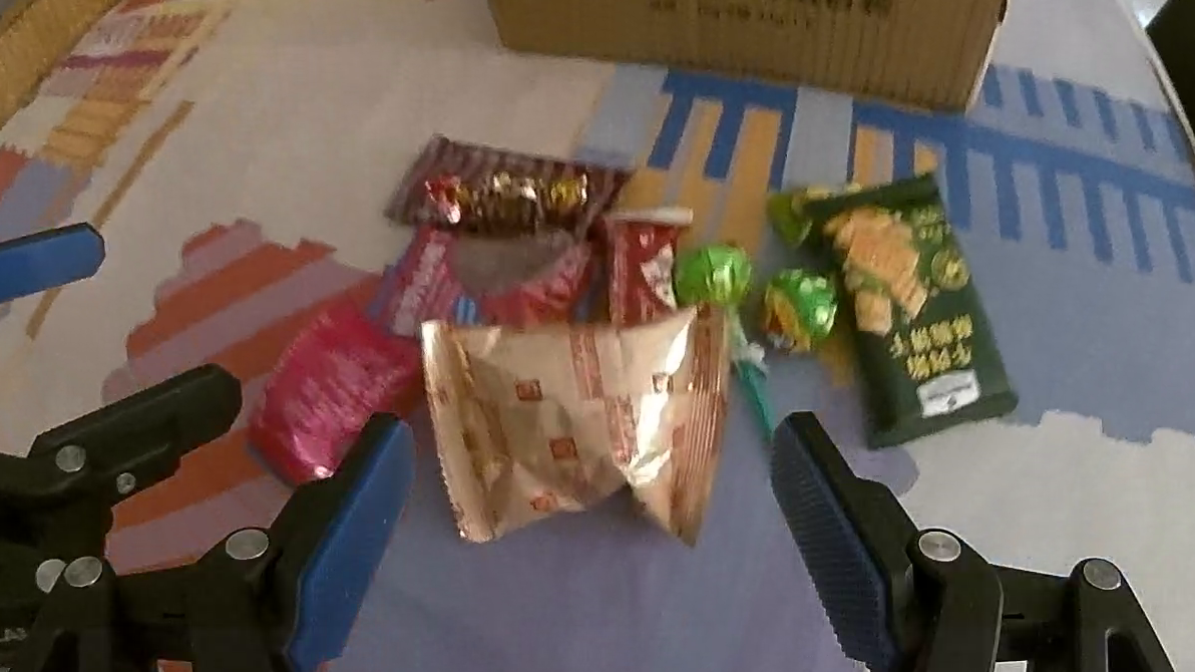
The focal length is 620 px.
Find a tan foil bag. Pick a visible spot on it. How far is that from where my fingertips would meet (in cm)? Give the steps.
Where the fingertips would meet: at (597, 421), depth ~ 12.9 cm
Tan foil bag: at (573, 423), depth ~ 14.9 cm
Forward = object depth - fingertip depth = 14.9 - 12.9 = 2.0 cm
Right of the fingertips ~ -0.6 cm
Down from the fingertips ~ 0.6 cm
Distance = sqrt(forward**2 + right**2 + down**2) = sqrt(2.0**2 + (-0.6)**2 + 0.6**2) = 2.2 cm
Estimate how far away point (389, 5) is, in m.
0.368
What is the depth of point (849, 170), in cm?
23.0
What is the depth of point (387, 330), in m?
0.201
